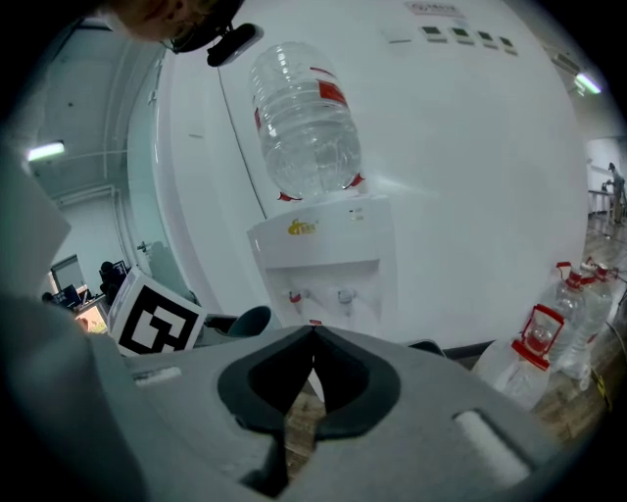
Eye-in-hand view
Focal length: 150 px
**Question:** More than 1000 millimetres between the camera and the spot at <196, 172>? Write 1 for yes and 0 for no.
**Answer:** 0

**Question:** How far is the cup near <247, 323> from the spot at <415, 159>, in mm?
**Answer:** About 613 millimetres

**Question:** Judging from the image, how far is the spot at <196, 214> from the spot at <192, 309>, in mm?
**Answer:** About 714 millimetres

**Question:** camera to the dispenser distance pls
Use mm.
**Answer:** About 264 millimetres

